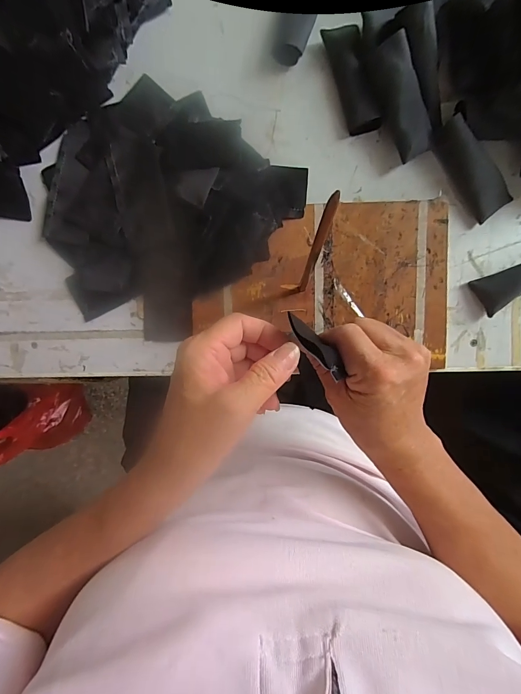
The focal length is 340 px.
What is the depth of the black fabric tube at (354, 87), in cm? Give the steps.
Edges: (338, 27), (368, 132)
Actual size ≈ 11.2 cm
Apparent size = √((368 - 338)² + (132 - 27)²) = 109 px
Distance = focal length × actual size / apparent size = 340 × 11.2 / 109 = 34.9 cm
